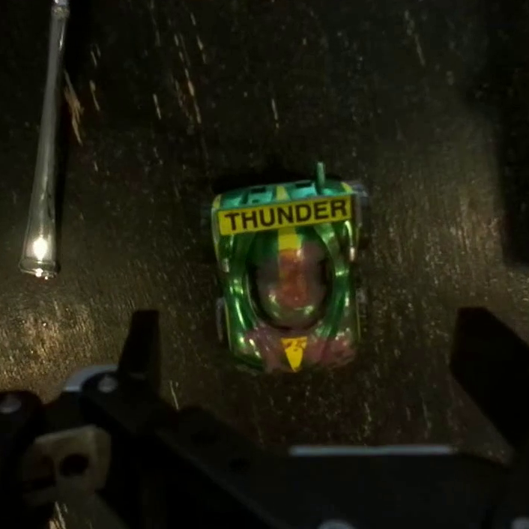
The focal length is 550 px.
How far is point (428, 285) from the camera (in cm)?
23.6
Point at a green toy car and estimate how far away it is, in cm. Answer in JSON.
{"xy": [287, 226], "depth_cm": 19.2}
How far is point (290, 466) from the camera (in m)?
0.083
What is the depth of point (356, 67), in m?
0.221
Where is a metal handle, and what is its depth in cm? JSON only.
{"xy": [37, 264], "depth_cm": 24.8}
